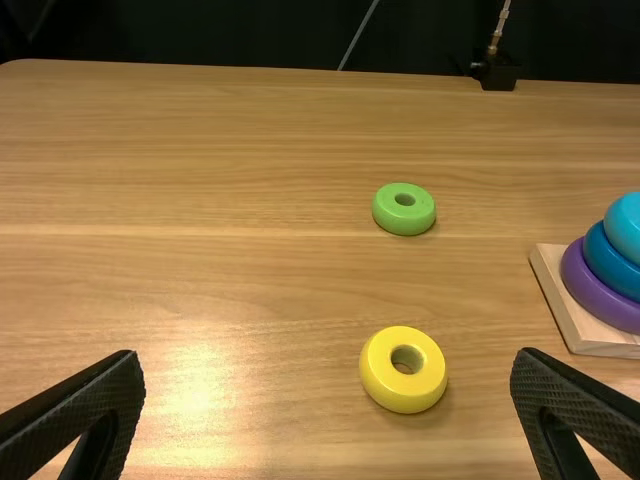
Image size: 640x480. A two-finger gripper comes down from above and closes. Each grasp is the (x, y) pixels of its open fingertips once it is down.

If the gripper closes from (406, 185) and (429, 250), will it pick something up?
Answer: Yes

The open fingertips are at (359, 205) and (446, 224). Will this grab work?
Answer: Yes

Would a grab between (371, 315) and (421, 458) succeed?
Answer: Yes

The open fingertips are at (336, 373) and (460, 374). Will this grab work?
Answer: Yes

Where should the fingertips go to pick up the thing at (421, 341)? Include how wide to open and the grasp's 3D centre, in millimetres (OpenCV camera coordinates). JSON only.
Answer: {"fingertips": [[343, 350], [460, 403]], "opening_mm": 69, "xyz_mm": [43, 78, 221]}

